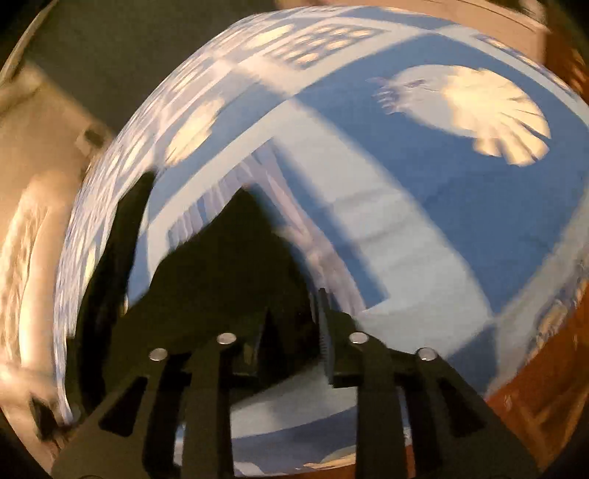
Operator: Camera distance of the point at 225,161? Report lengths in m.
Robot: roughly 0.206 m
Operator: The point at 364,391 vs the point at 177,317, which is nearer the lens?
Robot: the point at 364,391
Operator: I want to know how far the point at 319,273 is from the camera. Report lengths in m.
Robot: roughly 0.123 m
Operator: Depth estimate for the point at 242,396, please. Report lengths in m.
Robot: roughly 0.115 m
